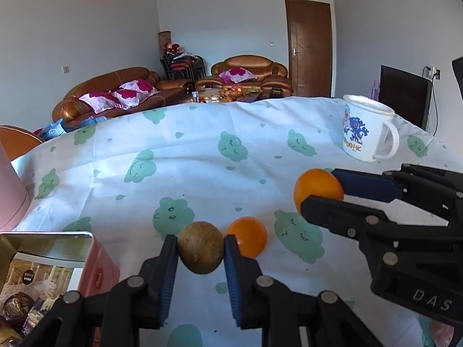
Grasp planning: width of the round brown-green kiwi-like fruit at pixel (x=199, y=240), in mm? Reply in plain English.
To grasp the round brown-green kiwi-like fruit at pixel (x=199, y=240), the gripper must open about 24 millimetres.
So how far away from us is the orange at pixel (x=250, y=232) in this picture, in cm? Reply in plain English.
The z-distance from the camera to the orange at pixel (x=250, y=232) is 16.3 centimetres.
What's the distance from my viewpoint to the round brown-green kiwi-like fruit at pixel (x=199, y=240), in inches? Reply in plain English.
The camera is separated from the round brown-green kiwi-like fruit at pixel (x=199, y=240) by 4.2 inches.
